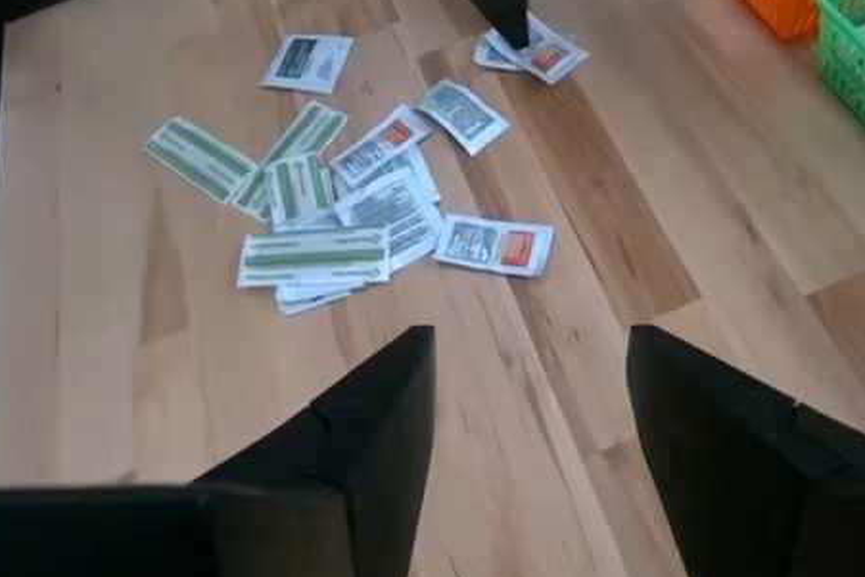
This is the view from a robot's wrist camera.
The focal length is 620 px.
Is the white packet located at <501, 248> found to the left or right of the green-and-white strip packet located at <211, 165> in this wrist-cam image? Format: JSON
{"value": "right"}
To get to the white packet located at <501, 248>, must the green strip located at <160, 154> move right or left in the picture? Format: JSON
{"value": "right"}
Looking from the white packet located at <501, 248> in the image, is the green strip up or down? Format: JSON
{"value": "up"}
